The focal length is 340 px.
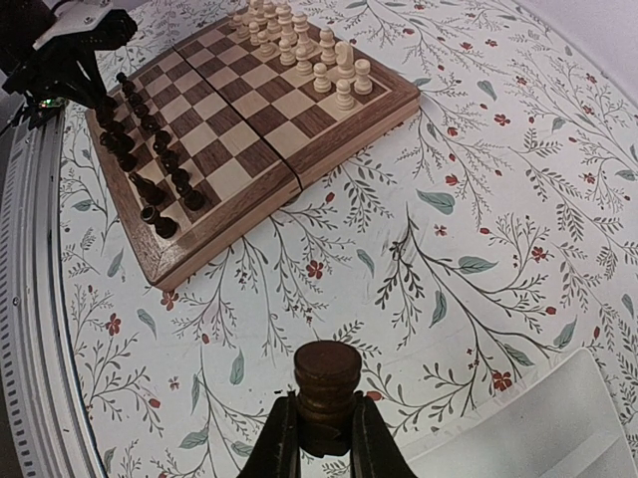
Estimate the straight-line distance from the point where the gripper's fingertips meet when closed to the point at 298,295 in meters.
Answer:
0.156

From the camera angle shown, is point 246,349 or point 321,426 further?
point 246,349

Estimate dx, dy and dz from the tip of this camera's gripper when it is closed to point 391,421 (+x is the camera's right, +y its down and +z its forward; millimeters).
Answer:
(47, 73, 111)

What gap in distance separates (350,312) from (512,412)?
14.3cm

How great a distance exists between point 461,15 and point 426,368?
0.445 m

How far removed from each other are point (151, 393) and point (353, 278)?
0.186 metres

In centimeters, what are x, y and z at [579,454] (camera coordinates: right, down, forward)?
(19.6, 16.5, 16.8)

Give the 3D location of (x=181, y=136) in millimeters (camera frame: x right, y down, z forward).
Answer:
(-131, -94, 294)

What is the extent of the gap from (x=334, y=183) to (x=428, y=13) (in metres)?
0.308

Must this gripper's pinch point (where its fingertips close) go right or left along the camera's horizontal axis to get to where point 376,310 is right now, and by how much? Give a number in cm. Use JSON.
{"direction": "right", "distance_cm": 3.8}

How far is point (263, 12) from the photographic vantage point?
0.343m

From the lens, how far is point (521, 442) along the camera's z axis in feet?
0.597

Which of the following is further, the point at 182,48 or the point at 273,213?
the point at 182,48

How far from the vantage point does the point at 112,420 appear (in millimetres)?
219

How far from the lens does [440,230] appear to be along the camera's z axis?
255mm

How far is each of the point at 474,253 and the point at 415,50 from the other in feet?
0.824

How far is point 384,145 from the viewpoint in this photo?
0.293 m

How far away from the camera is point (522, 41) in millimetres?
344

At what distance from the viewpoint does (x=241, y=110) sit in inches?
11.67

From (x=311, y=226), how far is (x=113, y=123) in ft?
0.784

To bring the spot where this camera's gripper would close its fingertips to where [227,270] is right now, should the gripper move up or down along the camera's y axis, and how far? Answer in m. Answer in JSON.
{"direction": "up", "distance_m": 0.026}

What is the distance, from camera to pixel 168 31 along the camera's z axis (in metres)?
0.436

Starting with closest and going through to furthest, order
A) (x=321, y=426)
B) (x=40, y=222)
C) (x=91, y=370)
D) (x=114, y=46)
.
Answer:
(x=321, y=426) → (x=114, y=46) → (x=91, y=370) → (x=40, y=222)

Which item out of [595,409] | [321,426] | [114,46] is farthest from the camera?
[114,46]

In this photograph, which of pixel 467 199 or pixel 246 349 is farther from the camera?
pixel 467 199

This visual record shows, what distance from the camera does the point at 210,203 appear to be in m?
0.259

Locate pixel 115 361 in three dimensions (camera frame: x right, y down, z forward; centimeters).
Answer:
(-17.5, 10.7, 24.0)
